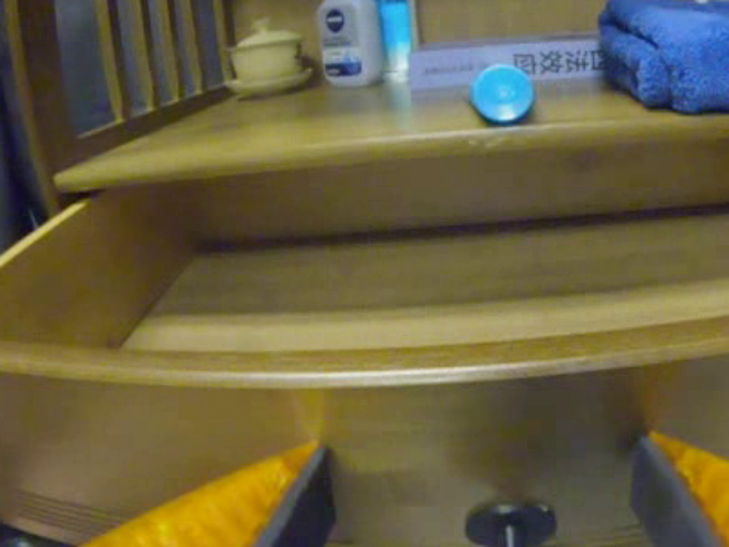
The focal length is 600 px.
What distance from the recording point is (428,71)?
0.457 m

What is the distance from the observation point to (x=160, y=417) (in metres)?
0.156

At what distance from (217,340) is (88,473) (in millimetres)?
206

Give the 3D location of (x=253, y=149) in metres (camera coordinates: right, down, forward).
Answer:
(-0.065, -0.079, 0.329)

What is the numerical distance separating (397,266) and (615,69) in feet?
0.724

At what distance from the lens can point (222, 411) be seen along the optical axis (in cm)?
15.0

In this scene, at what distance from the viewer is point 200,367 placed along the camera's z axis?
0.492 ft

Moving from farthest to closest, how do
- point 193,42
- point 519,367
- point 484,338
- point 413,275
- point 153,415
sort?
point 193,42 → point 413,275 → point 484,338 → point 153,415 → point 519,367

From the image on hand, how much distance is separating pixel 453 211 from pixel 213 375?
1.140ft

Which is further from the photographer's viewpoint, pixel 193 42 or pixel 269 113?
pixel 193 42

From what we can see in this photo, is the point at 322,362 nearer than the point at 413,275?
Yes

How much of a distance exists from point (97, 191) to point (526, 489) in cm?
34.8

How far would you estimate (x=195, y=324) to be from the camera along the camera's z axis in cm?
40.3

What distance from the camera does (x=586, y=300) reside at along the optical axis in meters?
0.348

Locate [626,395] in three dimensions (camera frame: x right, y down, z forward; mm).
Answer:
(61, 35, 129)

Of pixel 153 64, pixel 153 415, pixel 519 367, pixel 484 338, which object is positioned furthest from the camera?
pixel 153 64

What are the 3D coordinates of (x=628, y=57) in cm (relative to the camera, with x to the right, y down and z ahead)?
(14.9, -14.4, 29.9)

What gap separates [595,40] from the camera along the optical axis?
418 mm

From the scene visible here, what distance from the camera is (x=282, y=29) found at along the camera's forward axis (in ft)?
2.018

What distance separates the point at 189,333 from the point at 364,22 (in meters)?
0.352

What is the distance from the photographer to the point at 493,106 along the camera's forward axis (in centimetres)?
27.9

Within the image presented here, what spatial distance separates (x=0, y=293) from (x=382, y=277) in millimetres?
255

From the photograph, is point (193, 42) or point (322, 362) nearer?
point (322, 362)
